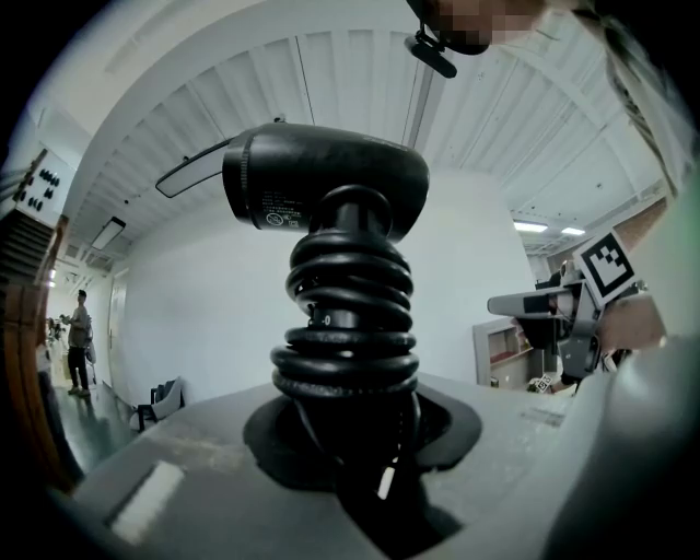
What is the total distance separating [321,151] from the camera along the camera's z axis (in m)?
0.082

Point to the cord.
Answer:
(348, 339)

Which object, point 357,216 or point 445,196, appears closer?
point 357,216

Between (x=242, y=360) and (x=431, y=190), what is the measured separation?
6.599ft

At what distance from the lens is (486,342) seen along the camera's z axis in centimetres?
83.8

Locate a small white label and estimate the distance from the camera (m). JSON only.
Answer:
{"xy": [278, 208], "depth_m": 0.095}

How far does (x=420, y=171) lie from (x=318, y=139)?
68 mm

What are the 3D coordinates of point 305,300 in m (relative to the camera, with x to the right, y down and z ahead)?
(-0.024, 0.009, 0.083)

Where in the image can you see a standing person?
(78, 338)

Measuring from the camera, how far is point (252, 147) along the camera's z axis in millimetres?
74

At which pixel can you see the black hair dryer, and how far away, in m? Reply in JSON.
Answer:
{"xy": [328, 181], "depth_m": 0.088}

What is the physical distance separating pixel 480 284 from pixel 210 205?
8.596 feet

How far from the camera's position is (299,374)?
6.3 centimetres

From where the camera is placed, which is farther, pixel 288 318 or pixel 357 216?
pixel 288 318

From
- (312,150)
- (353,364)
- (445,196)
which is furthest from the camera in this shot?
(445,196)

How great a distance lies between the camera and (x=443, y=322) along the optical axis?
994 millimetres

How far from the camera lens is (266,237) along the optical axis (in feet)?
3.915

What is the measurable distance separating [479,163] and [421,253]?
1266mm

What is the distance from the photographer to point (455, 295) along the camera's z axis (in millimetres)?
1028

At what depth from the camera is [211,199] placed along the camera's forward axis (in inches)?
53.09

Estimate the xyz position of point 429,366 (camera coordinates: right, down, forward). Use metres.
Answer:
(0.488, 0.541, 0.933)
